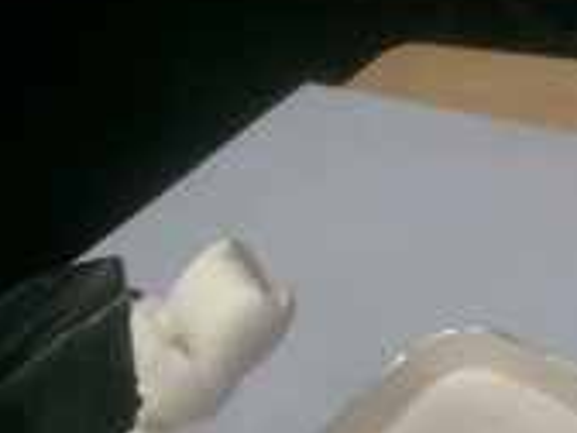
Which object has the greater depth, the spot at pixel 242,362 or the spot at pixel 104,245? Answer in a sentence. From the camera's viewpoint, the farther of the spot at pixel 242,362 and the spot at pixel 104,245 is the spot at pixel 104,245.
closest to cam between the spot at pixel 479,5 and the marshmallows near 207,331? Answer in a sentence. Of the two, the spot at pixel 479,5 and the marshmallows near 207,331, the one nearest the camera is the marshmallows near 207,331.
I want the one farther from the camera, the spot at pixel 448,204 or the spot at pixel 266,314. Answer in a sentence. In terms of distance to the camera, between the spot at pixel 448,204 and the spot at pixel 266,314 the larger belongs to the spot at pixel 448,204.
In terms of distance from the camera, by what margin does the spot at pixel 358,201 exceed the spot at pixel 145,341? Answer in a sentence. The difference in camera distance, the spot at pixel 358,201 minus the spot at pixel 145,341, is 27.1 cm.
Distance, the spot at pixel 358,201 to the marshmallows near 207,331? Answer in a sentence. The spot at pixel 358,201 and the marshmallows near 207,331 are 28.6 cm apart.
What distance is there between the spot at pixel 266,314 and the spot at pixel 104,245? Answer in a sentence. The spot at pixel 104,245 lies at a distance from the spot at pixel 266,314 of about 39.0 cm.
